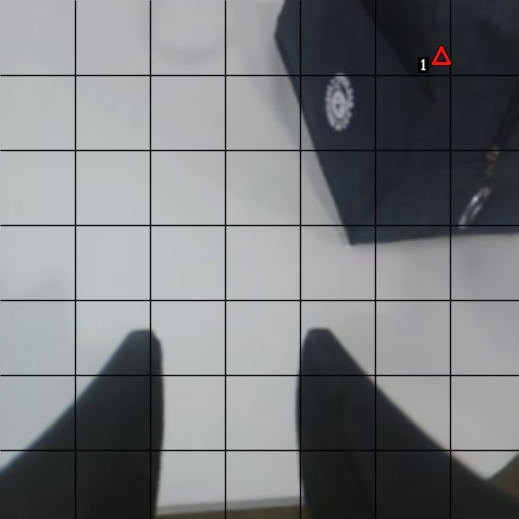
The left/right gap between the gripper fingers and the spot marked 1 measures 0.096 m to the right.
